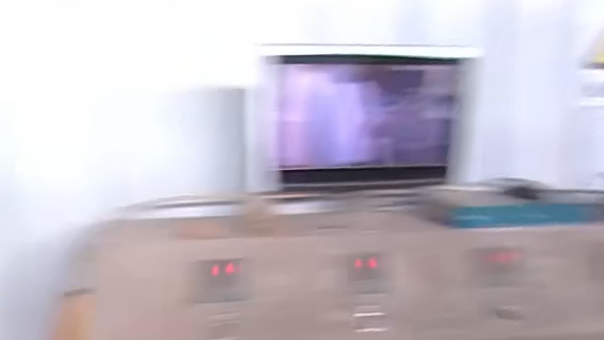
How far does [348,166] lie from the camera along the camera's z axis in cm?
104.3

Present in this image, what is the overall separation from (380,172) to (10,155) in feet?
3.764

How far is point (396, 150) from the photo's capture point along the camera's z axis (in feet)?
3.488

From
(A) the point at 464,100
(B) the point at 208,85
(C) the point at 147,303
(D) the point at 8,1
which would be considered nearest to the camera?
(C) the point at 147,303

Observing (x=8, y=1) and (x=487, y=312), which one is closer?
(x=487, y=312)

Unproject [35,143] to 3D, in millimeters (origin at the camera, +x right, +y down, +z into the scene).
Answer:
(-779, -77, 1672)

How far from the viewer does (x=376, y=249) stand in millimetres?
958

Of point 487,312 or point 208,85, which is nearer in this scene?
point 487,312

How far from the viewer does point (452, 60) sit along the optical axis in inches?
39.63

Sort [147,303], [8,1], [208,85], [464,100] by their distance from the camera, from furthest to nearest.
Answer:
[208,85] > [8,1] > [464,100] > [147,303]

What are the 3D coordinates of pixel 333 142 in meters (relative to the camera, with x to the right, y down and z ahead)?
(0.057, -0.048, 1.025)

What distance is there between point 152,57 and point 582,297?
143.7 cm

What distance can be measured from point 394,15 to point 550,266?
86.7 cm

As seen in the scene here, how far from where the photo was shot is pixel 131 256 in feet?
3.397

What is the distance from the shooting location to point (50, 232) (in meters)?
1.709

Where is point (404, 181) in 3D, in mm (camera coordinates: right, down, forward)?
(195, 22, 1085)

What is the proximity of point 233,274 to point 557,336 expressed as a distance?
0.594 m

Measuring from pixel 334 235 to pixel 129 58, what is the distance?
1.162 m

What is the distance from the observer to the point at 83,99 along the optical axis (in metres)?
1.707

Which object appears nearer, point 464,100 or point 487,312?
point 487,312

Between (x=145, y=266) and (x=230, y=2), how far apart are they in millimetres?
1098

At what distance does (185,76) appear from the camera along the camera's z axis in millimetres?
1836

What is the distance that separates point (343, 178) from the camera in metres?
1.059
